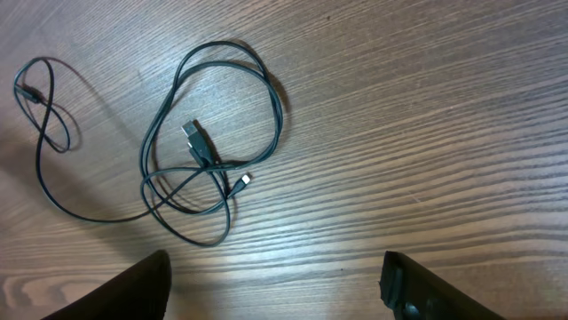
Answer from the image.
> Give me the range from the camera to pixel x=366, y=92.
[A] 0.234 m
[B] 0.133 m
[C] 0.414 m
[A] 0.234 m
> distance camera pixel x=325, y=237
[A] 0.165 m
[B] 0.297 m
[B] 0.297 m
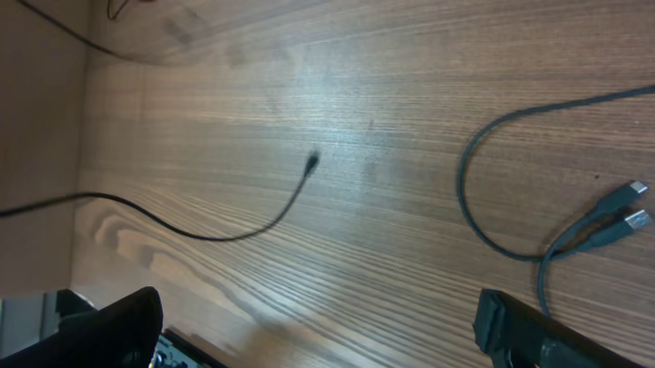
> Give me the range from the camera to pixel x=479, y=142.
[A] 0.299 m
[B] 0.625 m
[A] 0.299 m
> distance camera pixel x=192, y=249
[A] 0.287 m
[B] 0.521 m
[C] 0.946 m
[B] 0.521 m
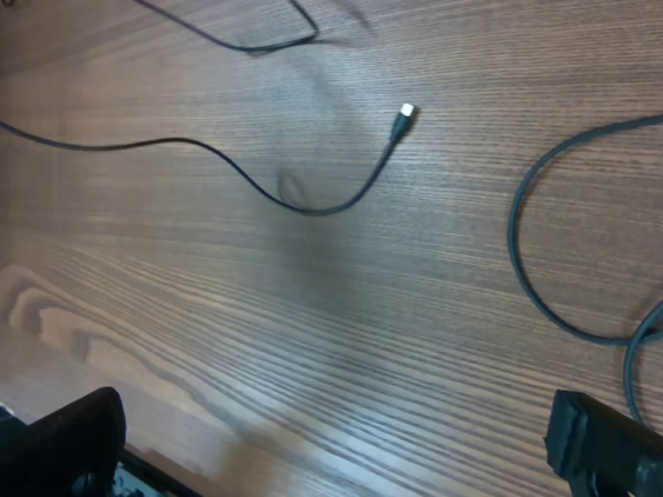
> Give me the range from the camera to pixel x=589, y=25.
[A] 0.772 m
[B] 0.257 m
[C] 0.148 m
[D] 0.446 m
[B] 0.257 m
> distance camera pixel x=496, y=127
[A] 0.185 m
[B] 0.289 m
[B] 0.289 m
